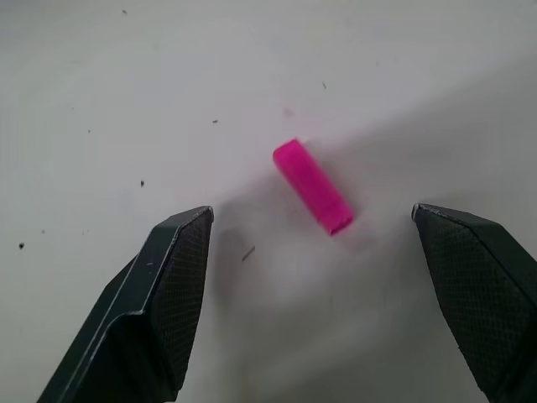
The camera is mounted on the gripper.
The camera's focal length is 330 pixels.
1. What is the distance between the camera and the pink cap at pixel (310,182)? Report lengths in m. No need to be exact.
Depth: 0.10 m.
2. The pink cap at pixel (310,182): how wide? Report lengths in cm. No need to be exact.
The pink cap at pixel (310,182): about 1 cm.
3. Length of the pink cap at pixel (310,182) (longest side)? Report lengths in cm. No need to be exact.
Roughly 3 cm at its longest.
